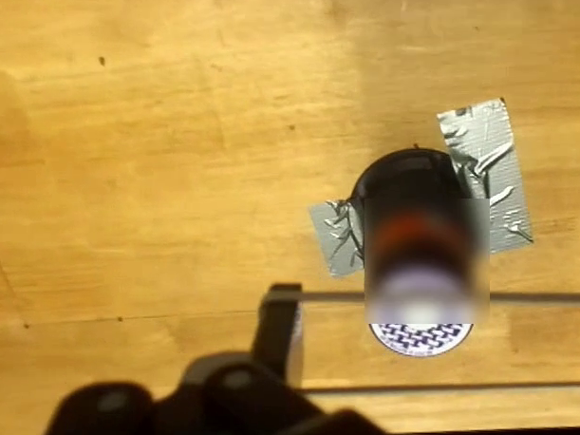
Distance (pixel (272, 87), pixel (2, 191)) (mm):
241
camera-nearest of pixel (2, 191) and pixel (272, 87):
pixel (272, 87)
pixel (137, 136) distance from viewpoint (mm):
536
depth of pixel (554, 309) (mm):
563
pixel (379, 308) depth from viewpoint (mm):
407
